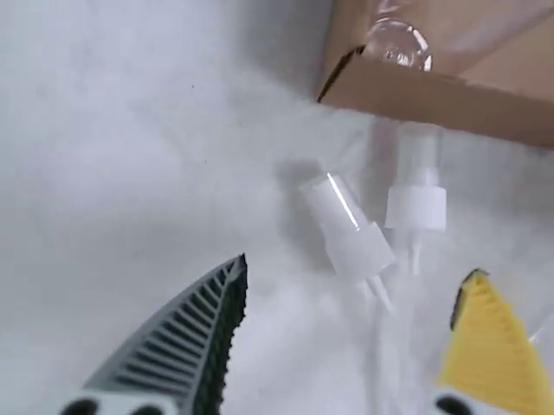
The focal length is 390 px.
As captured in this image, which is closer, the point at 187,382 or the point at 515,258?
the point at 187,382

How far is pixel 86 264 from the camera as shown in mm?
157

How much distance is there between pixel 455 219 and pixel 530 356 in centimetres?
9.7

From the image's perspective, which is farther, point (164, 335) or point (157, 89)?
point (157, 89)

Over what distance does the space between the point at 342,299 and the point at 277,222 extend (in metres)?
0.043

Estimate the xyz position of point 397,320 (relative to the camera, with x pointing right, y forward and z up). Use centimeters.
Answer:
(5.1, 16.8, -4.8)

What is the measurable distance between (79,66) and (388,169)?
13.9 cm

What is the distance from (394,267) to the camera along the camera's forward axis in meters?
0.170

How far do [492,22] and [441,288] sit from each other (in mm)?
129

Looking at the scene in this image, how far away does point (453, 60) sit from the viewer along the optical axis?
0.179 metres

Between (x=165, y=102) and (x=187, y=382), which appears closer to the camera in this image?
(x=187, y=382)

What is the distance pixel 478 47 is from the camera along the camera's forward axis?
0.604 feet

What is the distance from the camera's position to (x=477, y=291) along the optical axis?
108mm

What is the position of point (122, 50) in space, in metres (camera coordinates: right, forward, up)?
(-0.066, 0.167, 0.067)

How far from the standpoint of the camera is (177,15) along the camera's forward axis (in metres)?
0.171

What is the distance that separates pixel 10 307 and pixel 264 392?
0.346 ft

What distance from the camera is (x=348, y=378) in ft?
0.538

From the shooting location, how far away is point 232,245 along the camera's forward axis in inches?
6.44

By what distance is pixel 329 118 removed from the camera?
174 millimetres

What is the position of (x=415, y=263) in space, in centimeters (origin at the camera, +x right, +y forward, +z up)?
(6.0, 17.2, -2.4)

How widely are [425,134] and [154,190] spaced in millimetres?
120
